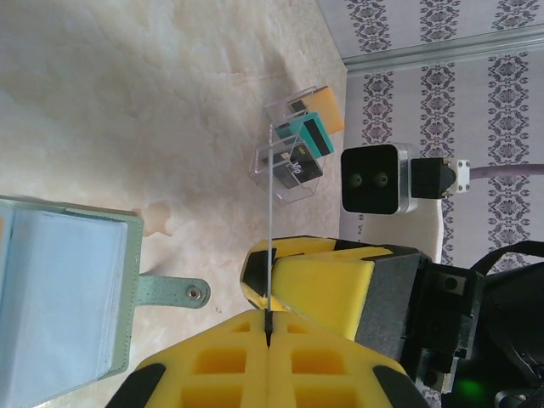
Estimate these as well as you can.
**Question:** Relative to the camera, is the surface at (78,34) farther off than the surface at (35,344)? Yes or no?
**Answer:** yes

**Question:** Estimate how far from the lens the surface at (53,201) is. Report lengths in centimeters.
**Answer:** It's 18.4 centimetres away.

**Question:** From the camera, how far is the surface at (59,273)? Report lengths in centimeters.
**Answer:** It's about 17.8 centimetres away.

